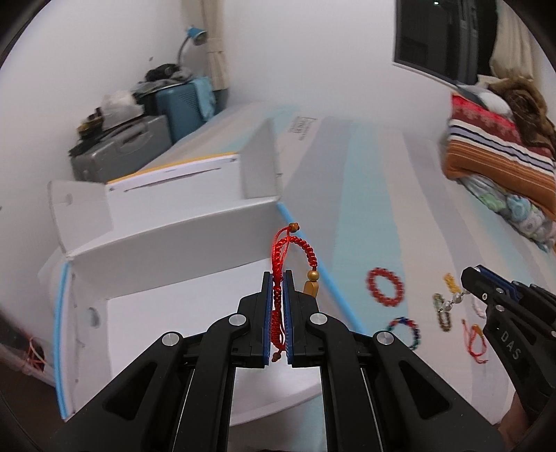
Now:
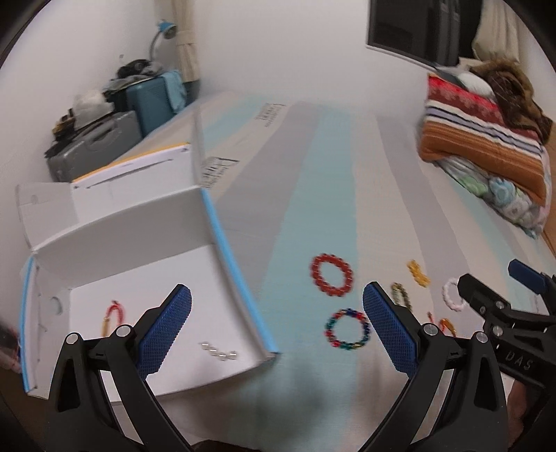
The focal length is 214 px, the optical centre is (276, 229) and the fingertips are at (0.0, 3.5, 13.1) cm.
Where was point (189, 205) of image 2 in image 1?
[263, 217]
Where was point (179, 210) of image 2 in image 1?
[251, 222]
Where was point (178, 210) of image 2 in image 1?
[250, 222]
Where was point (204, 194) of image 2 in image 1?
[282, 207]
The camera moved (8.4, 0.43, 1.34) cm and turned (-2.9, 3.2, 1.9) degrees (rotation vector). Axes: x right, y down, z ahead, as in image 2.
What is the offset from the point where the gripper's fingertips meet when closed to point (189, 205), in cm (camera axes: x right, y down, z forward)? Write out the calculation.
Same point in image 1: (263, 217)
Lens distortion: too large to triangulate
Depth ≈ 28.4 cm
Right of the camera ≈ -12.2 cm
Down from the camera ≈ -3.4 cm
From the fingertips = (right, down, depth) - fingertips = (-12.2, -3.4, 28.4) - (0.0, 3.5, 13.1) = (-12.2, -6.9, 15.3) cm
Between the fingers? no
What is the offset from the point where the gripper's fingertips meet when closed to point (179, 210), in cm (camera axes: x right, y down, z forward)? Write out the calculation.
Same point in image 1: (251, 222)
Lens distortion: too large to triangulate
Depth ≈ 28.1 cm
Right of the camera ≈ -13.7 cm
Down from the camera ≈ -2.6 cm
From the fingertips = (right, down, depth) - fingertips = (-13.7, -2.6, 28.1) - (0.0, 3.5, 13.1) = (-13.7, -6.1, 15.0) cm
Between the fingers? no
